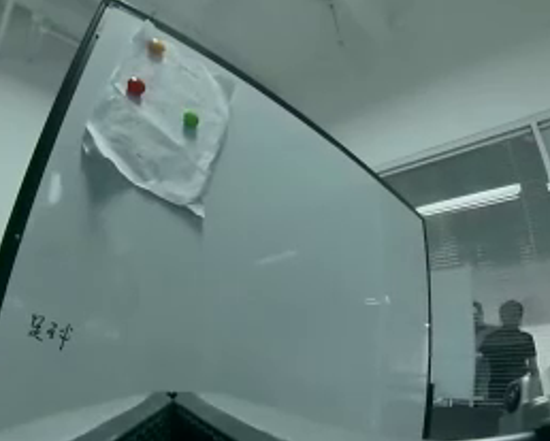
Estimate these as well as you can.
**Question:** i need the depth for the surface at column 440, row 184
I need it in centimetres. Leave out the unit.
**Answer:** 198.8

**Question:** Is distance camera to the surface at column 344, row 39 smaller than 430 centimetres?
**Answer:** yes

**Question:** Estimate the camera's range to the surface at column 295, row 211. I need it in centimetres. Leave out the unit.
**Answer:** 63.7

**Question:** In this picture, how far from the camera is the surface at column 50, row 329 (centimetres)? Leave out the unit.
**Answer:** 27.4

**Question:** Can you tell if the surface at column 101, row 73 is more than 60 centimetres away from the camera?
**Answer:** no

